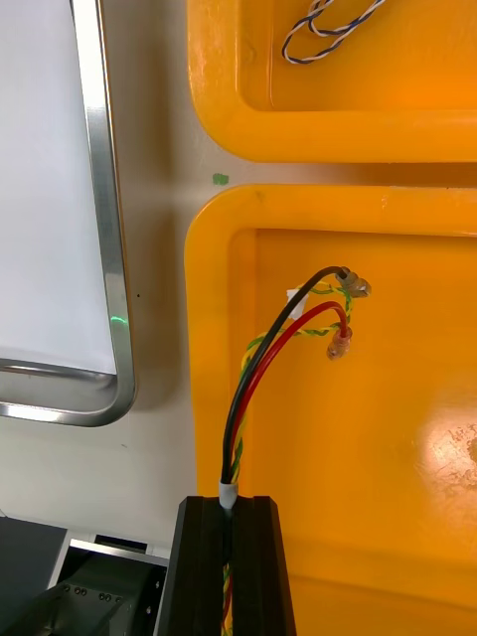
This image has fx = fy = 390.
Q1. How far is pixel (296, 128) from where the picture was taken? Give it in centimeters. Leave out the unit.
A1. 12.3

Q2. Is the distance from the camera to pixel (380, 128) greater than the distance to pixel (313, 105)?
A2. no

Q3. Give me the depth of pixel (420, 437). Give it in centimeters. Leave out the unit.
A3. 23.1

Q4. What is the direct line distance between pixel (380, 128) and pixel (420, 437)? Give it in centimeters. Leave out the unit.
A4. 18.3

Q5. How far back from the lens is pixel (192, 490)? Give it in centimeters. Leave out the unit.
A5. 28.3

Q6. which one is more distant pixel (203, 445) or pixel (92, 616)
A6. pixel (92, 616)

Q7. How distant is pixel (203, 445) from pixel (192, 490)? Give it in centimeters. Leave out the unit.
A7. 12.4

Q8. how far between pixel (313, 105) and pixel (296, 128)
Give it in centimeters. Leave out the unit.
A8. 6.6

